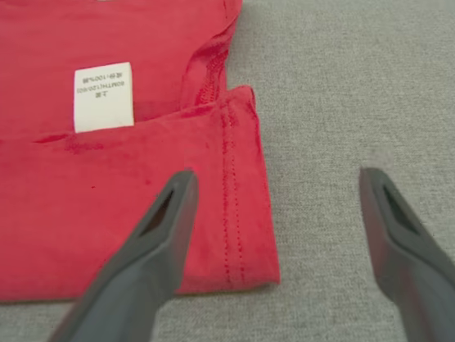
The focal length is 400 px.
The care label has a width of 1.1 inches.
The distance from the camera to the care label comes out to 7.4 inches.
